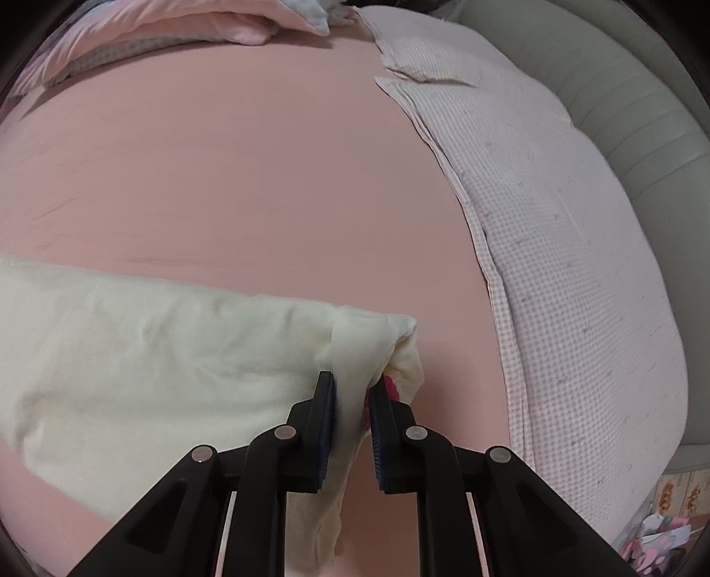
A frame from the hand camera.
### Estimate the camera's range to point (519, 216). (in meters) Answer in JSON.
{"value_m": 0.218}

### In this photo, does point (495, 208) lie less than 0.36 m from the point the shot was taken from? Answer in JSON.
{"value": true}

